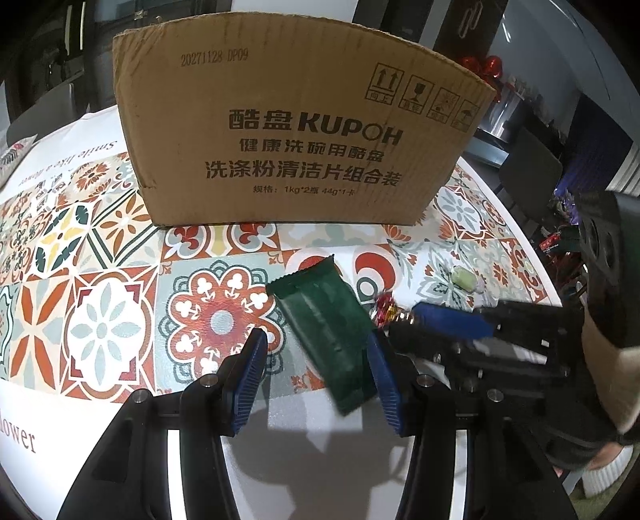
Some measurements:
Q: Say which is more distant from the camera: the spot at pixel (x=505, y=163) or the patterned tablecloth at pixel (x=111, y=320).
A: spot at pixel (x=505, y=163)
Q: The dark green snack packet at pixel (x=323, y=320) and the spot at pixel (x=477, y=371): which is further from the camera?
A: dark green snack packet at pixel (x=323, y=320)
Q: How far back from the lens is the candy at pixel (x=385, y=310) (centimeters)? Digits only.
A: 15.4
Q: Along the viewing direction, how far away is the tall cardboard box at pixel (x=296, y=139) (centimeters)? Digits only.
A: 12.5
